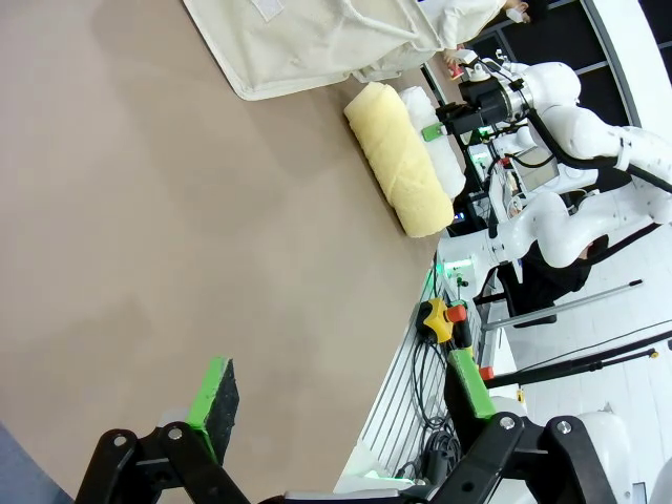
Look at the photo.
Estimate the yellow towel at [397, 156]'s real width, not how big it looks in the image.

7.9 centimeters

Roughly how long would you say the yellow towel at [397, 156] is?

21.7 centimeters

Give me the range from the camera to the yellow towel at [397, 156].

48.9 centimeters

